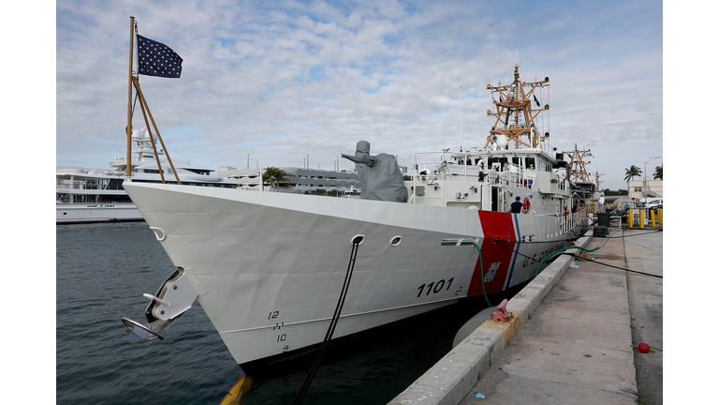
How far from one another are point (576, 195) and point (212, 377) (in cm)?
2140

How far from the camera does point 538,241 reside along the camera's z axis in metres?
10.7

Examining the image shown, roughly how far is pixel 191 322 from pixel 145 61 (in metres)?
7.25

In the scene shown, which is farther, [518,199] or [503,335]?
[518,199]

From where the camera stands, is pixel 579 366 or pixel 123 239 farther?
pixel 123 239

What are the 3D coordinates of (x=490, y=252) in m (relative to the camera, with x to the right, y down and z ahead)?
(2.96, 1.14, 8.27)

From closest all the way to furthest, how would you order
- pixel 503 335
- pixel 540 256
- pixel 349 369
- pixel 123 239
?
pixel 503 335 < pixel 349 369 < pixel 540 256 < pixel 123 239

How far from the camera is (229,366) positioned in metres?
6.99

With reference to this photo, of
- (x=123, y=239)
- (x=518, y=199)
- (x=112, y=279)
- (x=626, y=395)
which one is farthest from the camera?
(x=123, y=239)

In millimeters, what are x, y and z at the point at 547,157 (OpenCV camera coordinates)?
(6949, -1646, 13508)

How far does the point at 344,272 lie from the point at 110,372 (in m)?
5.05

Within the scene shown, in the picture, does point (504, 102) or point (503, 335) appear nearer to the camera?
point (503, 335)

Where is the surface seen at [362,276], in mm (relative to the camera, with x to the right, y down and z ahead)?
(55, 1231, 6113)

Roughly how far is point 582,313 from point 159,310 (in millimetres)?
6307

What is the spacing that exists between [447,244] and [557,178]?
788 centimetres

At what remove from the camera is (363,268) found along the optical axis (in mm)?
6039

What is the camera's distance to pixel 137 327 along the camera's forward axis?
4582mm

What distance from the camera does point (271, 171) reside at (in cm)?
5909

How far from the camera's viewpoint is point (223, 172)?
76000 millimetres

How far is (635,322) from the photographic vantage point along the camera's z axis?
558cm

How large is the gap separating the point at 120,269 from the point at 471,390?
60.0ft

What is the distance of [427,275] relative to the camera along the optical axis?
714 centimetres

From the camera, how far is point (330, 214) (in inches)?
207
